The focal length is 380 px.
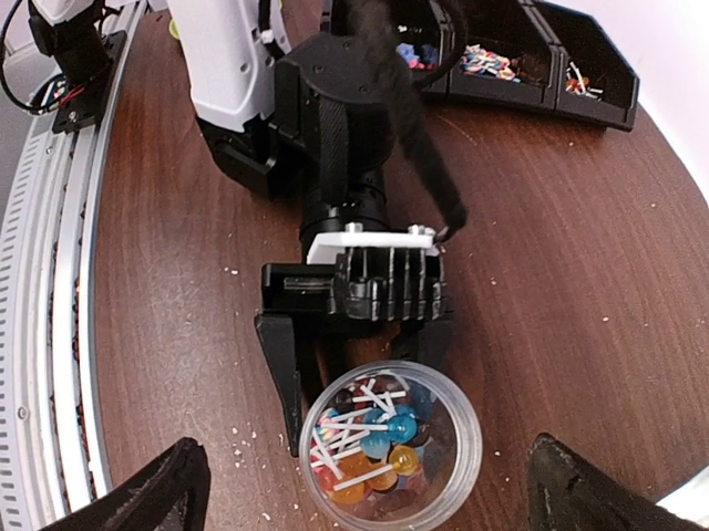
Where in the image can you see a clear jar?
(390, 448)

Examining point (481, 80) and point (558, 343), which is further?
point (481, 80)

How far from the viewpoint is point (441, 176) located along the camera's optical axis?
86mm

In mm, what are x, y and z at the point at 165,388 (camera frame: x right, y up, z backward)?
(-137, -89, -232)

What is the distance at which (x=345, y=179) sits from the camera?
0.652 ft

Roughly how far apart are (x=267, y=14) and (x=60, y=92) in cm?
38.6

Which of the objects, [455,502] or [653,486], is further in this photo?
[653,486]

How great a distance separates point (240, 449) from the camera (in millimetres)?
220

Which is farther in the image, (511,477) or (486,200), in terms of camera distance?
(486,200)

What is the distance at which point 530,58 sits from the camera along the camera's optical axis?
0.36 metres

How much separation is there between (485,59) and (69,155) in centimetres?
48.6

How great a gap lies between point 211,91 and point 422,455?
0.23 meters

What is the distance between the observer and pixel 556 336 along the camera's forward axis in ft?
0.88

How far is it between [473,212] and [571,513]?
265 mm

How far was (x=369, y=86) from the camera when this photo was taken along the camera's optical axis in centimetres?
16.8

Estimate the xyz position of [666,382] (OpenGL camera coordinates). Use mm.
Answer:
(282, -110, -254)

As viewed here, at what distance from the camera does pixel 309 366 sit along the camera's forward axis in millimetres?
246

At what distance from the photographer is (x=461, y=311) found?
0.890 feet
